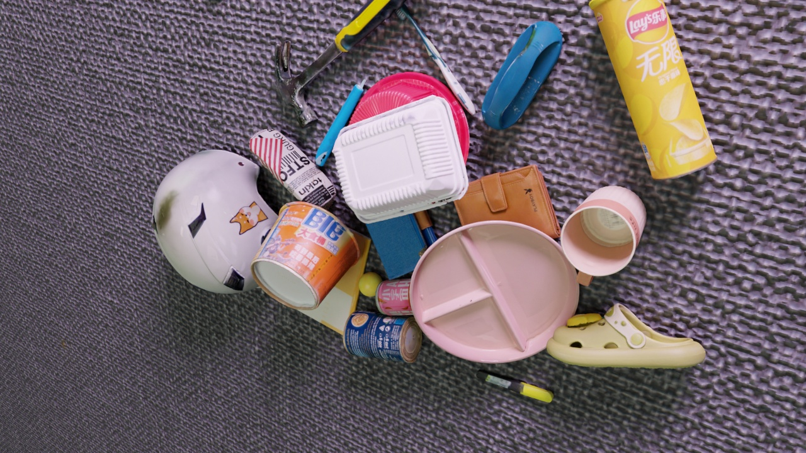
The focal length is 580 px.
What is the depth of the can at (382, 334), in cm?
94.3
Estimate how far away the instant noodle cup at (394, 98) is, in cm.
80.2
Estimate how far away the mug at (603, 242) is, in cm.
69.9
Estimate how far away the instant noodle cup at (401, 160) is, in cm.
74.1
